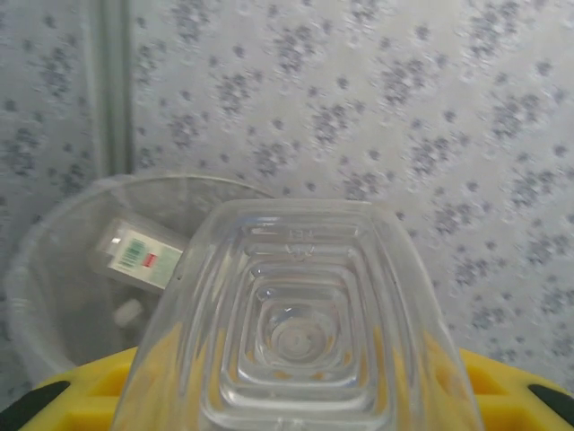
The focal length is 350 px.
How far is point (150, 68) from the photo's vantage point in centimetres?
40.8

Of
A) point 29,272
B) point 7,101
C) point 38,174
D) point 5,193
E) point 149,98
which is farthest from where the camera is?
point 149,98

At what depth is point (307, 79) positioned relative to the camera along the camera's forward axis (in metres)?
0.375

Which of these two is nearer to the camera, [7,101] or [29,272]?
[29,272]

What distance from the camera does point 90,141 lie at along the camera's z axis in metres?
0.426

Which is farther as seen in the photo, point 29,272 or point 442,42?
point 442,42

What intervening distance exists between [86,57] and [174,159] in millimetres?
149

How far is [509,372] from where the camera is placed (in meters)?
0.070

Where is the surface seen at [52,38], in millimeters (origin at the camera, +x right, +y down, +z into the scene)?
(-225, -167, 327)

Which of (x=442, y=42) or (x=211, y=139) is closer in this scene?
(x=442, y=42)

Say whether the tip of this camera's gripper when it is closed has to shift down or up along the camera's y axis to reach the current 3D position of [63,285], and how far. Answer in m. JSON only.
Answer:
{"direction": "down", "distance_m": 0.023}

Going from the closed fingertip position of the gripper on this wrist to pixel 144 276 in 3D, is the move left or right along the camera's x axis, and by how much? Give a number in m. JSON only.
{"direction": "left", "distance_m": 0.136}

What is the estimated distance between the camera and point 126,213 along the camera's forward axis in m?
0.356

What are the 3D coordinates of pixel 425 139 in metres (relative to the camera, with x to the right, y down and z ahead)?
(0.145, -0.083, 0.380)

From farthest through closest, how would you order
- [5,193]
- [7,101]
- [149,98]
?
1. [149,98]
2. [5,193]
3. [7,101]

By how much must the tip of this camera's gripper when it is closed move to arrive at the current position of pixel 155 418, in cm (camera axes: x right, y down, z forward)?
(-2.2, -0.4, -3.9)

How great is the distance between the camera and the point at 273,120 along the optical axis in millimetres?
408

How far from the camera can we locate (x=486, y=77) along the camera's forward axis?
13.23 inches

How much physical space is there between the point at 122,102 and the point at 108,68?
0.137 feet

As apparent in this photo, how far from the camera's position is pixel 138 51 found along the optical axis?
401 millimetres

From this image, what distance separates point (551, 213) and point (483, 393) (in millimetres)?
411

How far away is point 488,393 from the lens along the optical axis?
2.66 inches

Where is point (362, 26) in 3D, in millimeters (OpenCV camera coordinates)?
(69, -183, 337)

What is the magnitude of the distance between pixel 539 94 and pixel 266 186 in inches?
12.06

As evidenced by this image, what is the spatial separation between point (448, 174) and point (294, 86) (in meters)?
0.198

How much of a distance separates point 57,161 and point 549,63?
1.658 feet

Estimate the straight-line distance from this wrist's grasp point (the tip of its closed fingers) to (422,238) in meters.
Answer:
0.389
